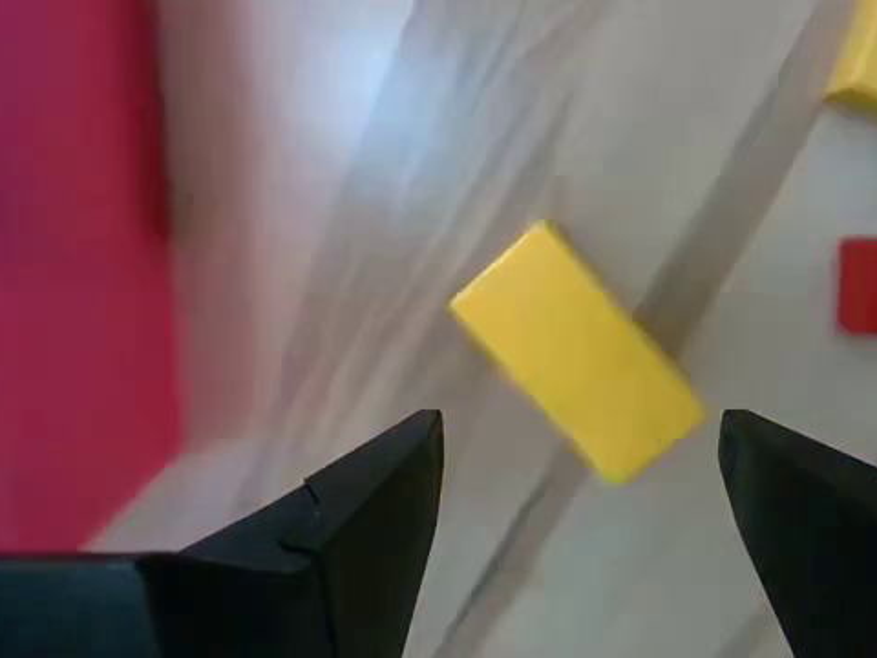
fingertip plane to the single yellow block at pixel (574,353) (centimetres)	3
